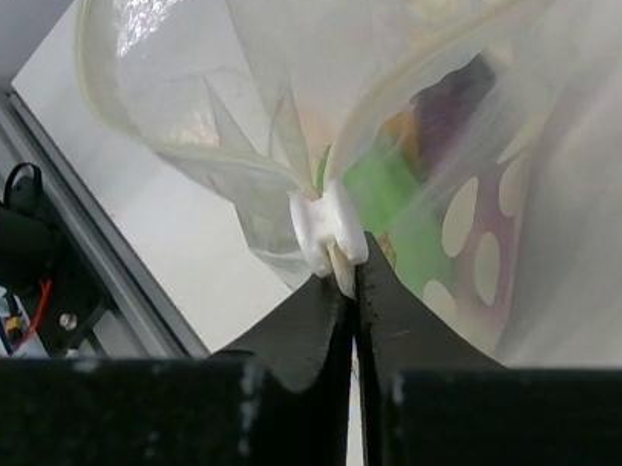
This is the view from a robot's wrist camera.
Operator: Tell me which of the spot at pixel (78, 290) and the spot at pixel (104, 388) sits nearer to the lens. Tell me briefly.
Robot: Going with the spot at pixel (104, 388).
Operator: How far back from the lens is the spot at pixel (561, 120), in centimeters? Tell me briefly.
Robot: Approximately 35.9 centimetres.
Operator: If I'm looking through this camera, how far away is the spot at pixel (17, 5), in centimeters? Tell me briefly.
Robot: Approximately 69.6 centimetres.
Operator: From where this photo was taken, how far away is the spot at pixel (130, 158), in centimeters? Tell me briefly.
Robot: Maybe 55.3 centimetres.
Operator: The spot at pixel (71, 259) is less than 30 centimetres from camera, true?
Robot: No
Operator: What depth would a depth sensor at the camera report for the spot at pixel (212, 336), in centimeters? Tell me briefly.
Robot: The depth is 44.7 centimetres.
Operator: what is distance between the spot at pixel (78, 290) and the spot at pixel (130, 158)
In centimeters, please. Tell me briefly.
Robot: The distance is about 12.5 centimetres.
